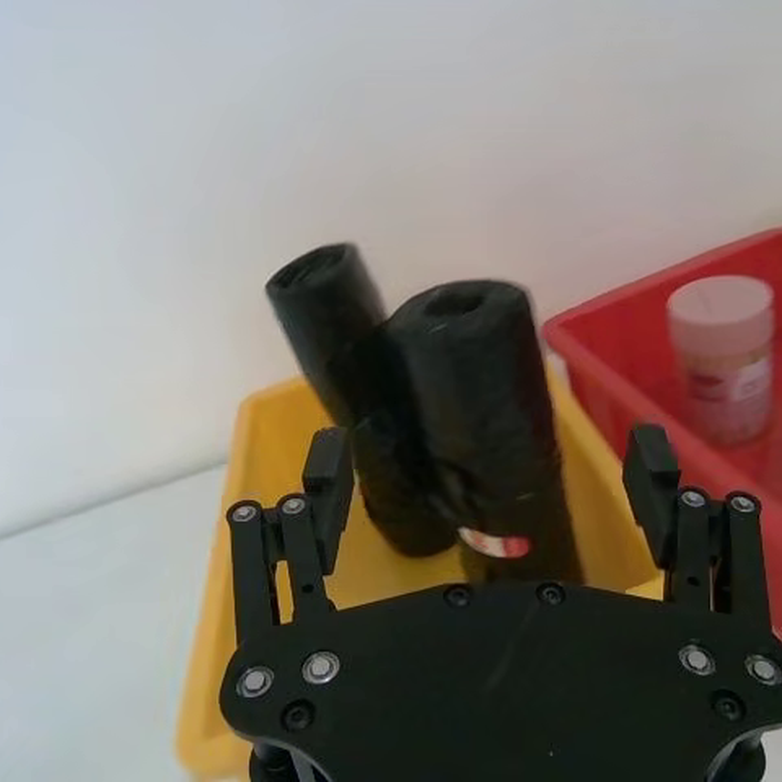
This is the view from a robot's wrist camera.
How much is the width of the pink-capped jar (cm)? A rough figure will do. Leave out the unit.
5
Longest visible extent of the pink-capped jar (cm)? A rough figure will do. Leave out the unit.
10
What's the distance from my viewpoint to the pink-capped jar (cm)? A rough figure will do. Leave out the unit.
33
